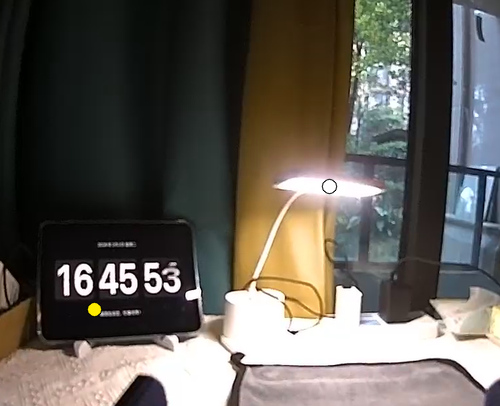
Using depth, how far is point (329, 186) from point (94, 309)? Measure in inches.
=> About 14.8 in.
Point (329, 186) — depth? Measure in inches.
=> 18.6 in or so.
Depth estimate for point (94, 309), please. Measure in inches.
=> It's about 21.8 in away.
